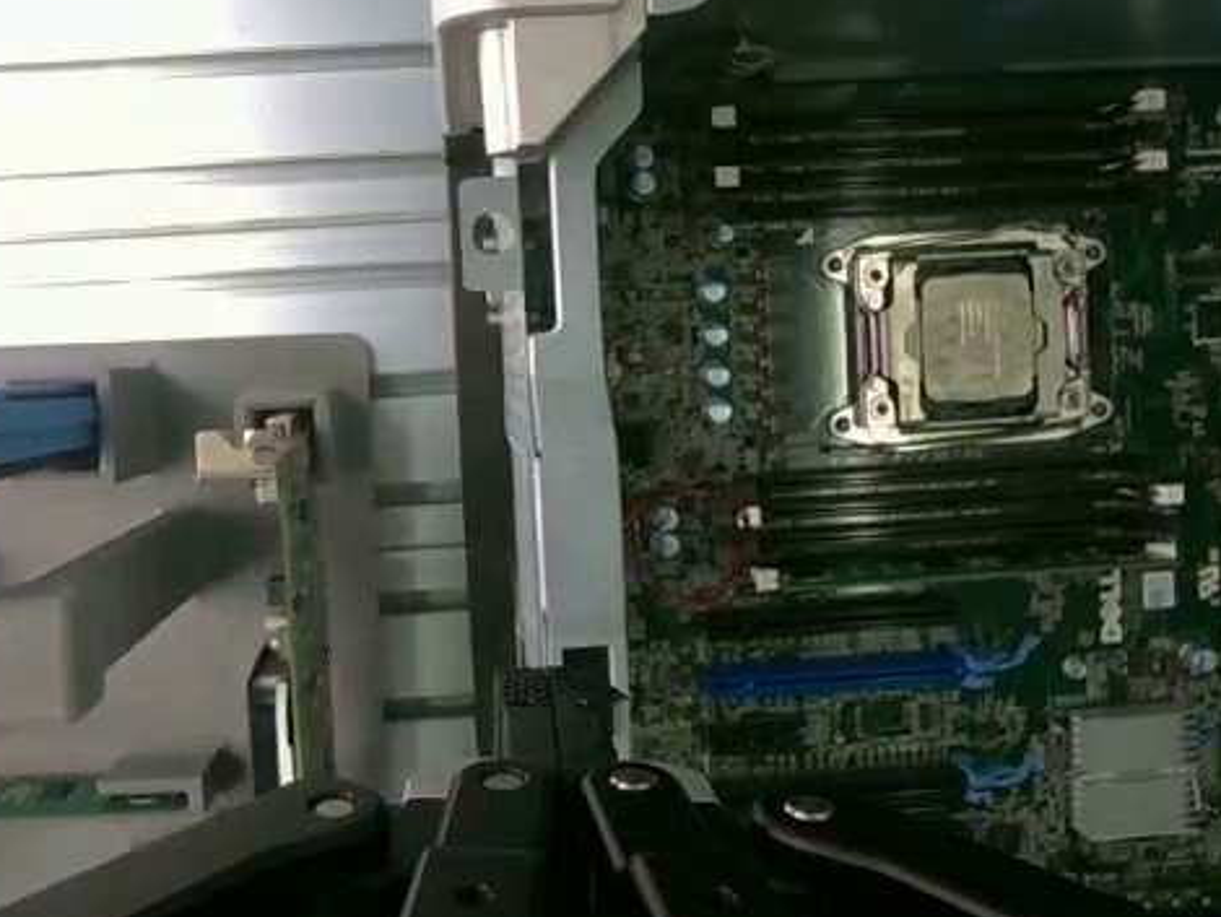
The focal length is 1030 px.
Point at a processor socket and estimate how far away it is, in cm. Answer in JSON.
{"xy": [967, 320], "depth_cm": 35.3}
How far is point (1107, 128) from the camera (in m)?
0.35
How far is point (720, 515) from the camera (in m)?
0.35
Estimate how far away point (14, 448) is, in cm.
27.3
